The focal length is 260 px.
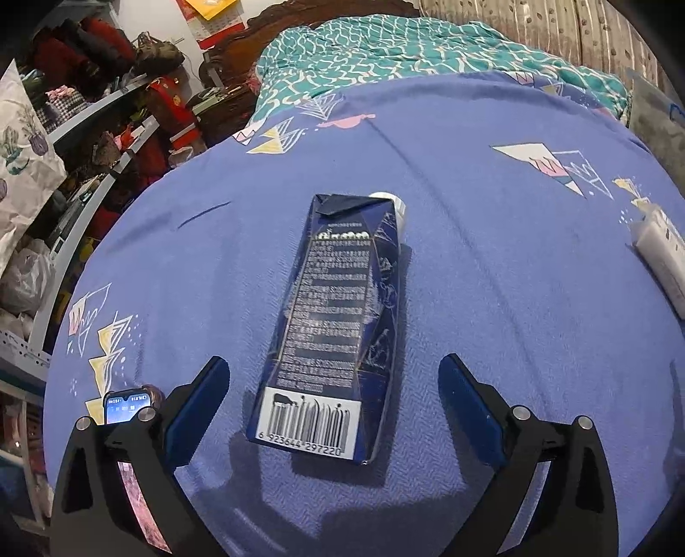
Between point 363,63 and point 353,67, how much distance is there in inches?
2.22

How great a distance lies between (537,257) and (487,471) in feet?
0.437

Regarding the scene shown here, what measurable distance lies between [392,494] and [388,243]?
115mm

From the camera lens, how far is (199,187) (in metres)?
0.308

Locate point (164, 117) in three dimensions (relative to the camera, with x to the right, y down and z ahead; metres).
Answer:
(-1.144, -1.137, 1.192)

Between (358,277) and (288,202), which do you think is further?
(288,202)

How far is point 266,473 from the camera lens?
0.107 m

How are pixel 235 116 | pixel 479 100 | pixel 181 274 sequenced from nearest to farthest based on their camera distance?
pixel 181 274 < pixel 479 100 < pixel 235 116

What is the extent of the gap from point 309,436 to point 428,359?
0.250 ft

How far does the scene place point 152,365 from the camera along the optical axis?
0.157 m

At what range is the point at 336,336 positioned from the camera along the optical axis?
0.088 metres

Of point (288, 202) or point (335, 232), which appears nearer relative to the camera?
point (335, 232)

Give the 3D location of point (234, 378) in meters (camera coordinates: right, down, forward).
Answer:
(-0.059, 0.053, 0.139)

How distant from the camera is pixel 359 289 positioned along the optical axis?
96 mm

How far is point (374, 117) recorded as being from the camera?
303 mm

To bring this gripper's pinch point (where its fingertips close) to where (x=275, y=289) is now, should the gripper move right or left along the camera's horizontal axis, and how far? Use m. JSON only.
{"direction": "left", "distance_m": 0.040}

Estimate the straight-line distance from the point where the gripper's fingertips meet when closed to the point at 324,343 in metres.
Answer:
0.046

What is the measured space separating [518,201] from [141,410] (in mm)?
258

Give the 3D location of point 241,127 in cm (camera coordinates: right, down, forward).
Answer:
(-62.4, -106.3, 142.8)

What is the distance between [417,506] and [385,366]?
77 mm

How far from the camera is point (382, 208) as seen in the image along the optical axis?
118mm

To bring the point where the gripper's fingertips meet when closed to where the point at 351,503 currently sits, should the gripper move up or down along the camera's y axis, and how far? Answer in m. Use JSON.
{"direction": "down", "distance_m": 0.066}

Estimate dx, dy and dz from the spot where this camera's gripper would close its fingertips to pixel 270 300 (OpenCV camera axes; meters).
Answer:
(-0.042, -0.027, 0.034)

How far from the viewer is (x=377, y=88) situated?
35.6 centimetres

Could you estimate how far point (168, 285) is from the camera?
0.660 feet

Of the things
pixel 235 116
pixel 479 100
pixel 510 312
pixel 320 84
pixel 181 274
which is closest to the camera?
pixel 510 312
